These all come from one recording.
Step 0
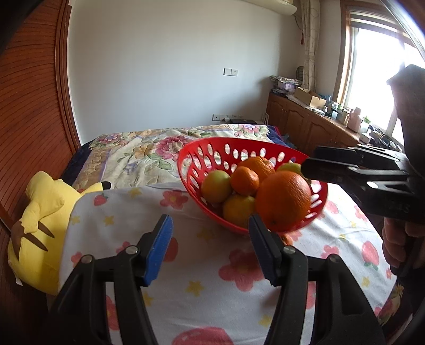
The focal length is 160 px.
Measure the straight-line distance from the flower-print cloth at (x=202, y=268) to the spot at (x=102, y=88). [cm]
201
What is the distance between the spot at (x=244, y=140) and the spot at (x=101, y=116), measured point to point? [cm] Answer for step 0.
197
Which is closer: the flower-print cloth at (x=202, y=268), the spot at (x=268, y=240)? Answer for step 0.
spot at (x=268, y=240)
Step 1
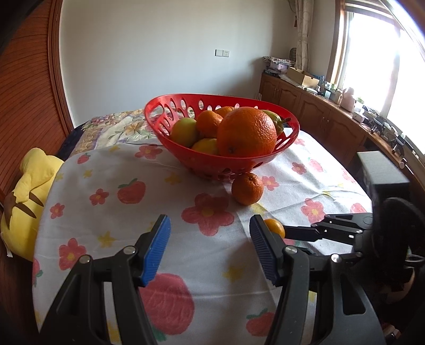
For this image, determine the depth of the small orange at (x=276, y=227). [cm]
18
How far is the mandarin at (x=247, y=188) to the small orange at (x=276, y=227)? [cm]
6
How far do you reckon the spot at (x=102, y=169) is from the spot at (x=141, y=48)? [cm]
177
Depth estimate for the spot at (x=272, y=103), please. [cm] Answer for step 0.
191
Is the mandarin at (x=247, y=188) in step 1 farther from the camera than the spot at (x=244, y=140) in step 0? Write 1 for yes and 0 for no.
0
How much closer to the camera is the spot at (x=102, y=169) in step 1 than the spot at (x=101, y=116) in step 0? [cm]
129
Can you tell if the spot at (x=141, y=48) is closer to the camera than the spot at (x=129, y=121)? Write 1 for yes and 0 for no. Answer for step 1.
0
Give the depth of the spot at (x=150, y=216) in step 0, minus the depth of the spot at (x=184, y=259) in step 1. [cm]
10
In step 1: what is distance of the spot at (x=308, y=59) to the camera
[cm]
134
